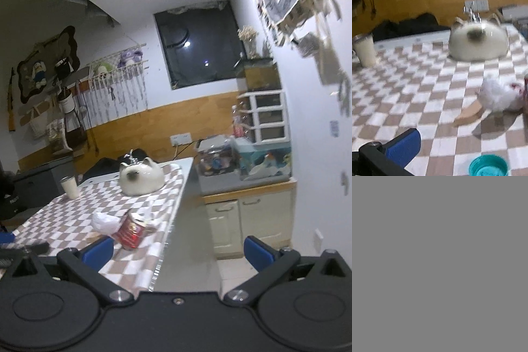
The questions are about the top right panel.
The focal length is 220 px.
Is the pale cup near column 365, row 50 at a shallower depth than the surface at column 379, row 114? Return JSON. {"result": false}
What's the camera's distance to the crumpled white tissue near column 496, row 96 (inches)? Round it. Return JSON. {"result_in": 12}
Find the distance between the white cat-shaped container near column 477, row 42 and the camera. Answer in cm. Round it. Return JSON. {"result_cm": 58}
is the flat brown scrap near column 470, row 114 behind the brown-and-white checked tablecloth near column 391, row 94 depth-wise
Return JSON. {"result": false}
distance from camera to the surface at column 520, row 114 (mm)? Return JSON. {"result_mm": 354}
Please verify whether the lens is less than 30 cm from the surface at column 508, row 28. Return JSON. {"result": false}
